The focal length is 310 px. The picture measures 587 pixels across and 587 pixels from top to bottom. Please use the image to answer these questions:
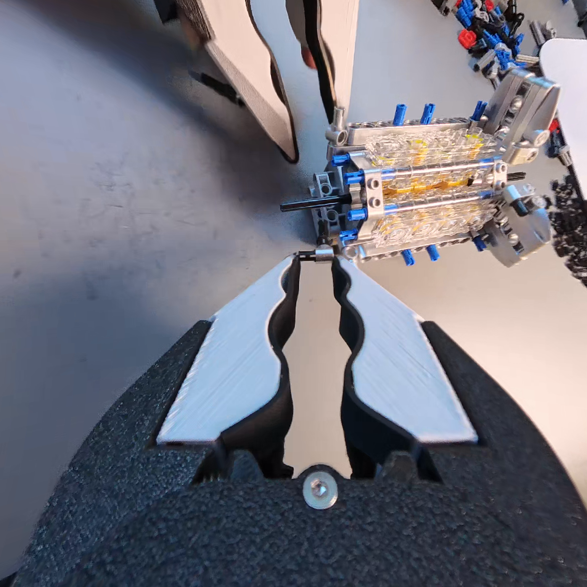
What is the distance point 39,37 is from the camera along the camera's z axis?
0.19 metres

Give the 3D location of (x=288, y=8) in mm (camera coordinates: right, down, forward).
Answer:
(-2, -160, 173)

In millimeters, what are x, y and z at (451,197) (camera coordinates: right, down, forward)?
(78, -47, 144)

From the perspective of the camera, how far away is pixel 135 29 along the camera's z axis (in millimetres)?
199

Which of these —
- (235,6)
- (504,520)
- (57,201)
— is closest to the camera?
(504,520)

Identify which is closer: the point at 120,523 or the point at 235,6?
the point at 120,523

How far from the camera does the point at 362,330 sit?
0.09 metres

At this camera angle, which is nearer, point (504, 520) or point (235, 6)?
point (504, 520)

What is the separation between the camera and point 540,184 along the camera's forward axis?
0.24 meters

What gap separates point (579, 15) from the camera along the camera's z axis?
0.903 ft

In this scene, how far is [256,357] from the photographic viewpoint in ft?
0.28

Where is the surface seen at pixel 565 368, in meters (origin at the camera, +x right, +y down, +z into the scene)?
(0.206, 0.057, 0.214)

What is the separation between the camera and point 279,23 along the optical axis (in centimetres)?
21.7

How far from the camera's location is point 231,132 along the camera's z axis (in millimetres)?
199

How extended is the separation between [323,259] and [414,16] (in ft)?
0.81

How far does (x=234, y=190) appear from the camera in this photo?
0.635ft

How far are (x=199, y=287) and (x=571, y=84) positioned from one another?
0.36m

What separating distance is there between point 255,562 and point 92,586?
22 millimetres

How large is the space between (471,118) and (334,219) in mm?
89

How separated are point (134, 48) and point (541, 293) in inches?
12.79

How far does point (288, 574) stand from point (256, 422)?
0.03 meters

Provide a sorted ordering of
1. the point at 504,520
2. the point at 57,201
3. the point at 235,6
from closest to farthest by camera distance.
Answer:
1. the point at 504,520
2. the point at 235,6
3. the point at 57,201
